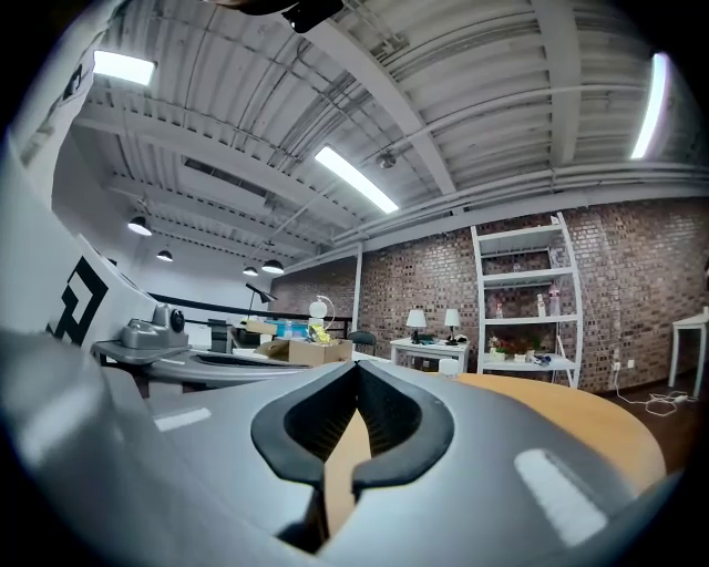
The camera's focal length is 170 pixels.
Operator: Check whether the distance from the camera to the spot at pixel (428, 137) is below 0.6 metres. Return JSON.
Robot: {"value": false}
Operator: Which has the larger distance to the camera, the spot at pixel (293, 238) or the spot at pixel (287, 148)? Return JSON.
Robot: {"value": "spot at pixel (293, 238)"}
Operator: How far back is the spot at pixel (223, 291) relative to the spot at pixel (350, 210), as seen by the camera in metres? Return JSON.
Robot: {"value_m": 1.59}
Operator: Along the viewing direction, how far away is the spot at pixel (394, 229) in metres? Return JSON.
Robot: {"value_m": 3.08}
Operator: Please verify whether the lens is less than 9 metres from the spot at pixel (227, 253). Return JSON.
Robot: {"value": true}
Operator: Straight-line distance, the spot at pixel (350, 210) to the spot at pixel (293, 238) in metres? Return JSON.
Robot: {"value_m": 1.93}
